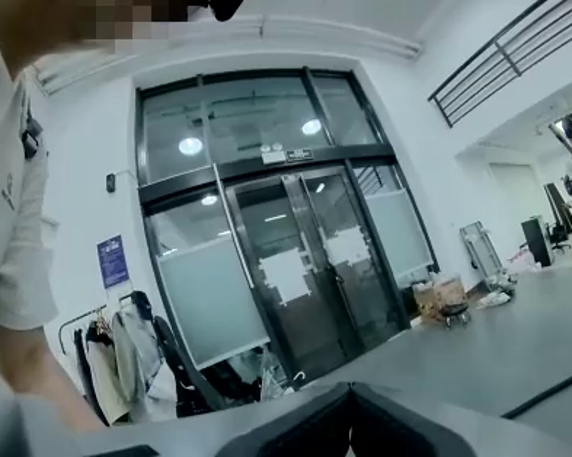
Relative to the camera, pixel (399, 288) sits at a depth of 2.68 metres.
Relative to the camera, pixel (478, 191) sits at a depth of 3.20 metres.
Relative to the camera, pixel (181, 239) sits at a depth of 2.59 metres.
